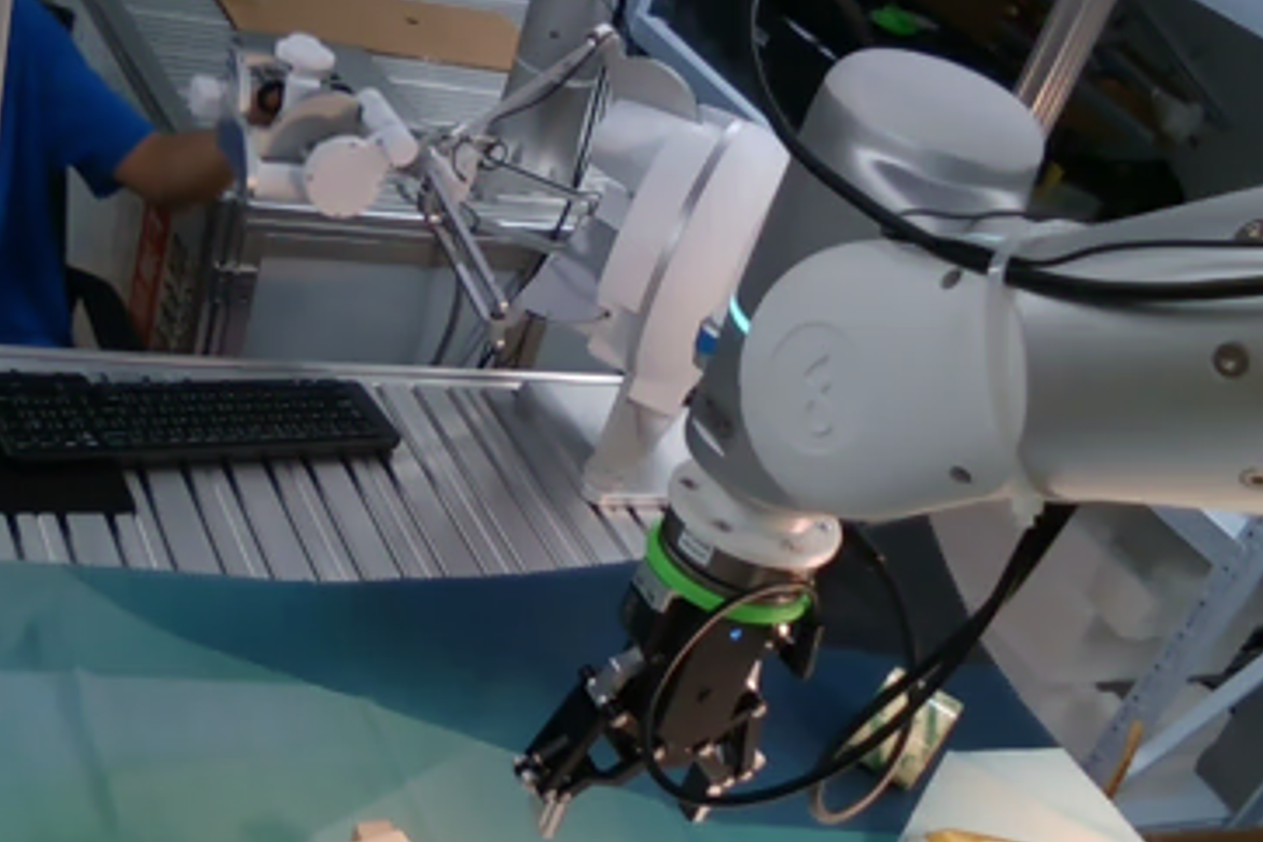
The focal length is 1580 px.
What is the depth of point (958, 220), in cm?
60.0
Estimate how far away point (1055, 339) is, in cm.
48.3
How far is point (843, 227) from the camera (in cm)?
65.9
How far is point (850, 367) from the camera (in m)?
0.539
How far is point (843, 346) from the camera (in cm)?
54.0
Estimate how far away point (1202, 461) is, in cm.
46.0
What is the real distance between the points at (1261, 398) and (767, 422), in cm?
17.8
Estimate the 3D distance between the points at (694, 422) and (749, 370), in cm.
18.3
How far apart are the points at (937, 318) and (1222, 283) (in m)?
0.093
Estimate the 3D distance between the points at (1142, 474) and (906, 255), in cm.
11.1
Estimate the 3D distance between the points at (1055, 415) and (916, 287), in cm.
6.7
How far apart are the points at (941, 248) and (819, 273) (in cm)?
4.1
